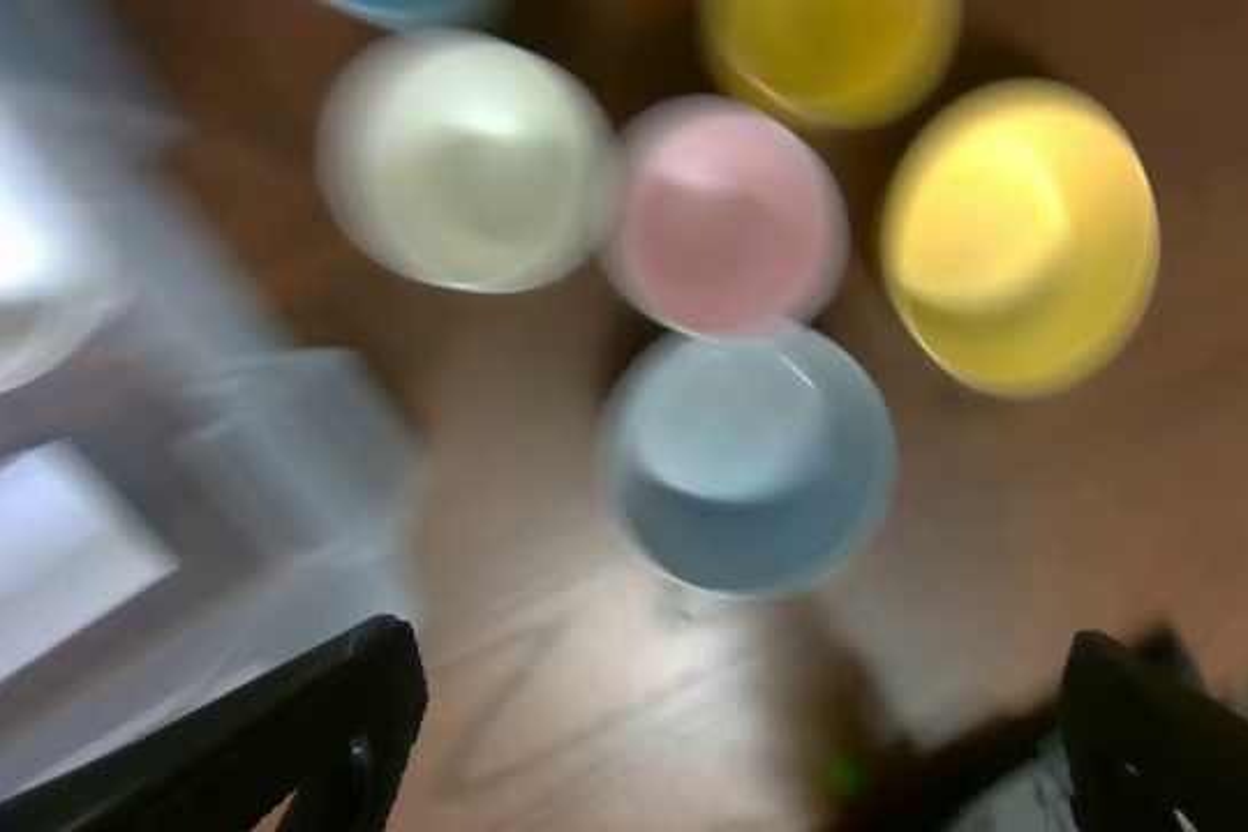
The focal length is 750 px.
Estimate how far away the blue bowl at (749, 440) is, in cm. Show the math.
Actual size ≈ 13.0 cm
Edge pixels: (604, 470), (893, 459)
Size in pixels = √((893 − 604)² + (470 − 459)²) = 289 px
Depth = focal length × actual size ÷ size in pixels = 750 × 13.0 ÷ 289 = 33.7 cm
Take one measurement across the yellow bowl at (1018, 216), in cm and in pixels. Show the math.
Actual size ≈ 11.3 cm
Edge pixels: (896, 302), (1144, 178)
Size in pixels = √((1144 − 896)² + (302 − 178)²) = 277 px
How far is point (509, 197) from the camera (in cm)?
23.9
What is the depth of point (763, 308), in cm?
25.5
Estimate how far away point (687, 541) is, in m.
0.34
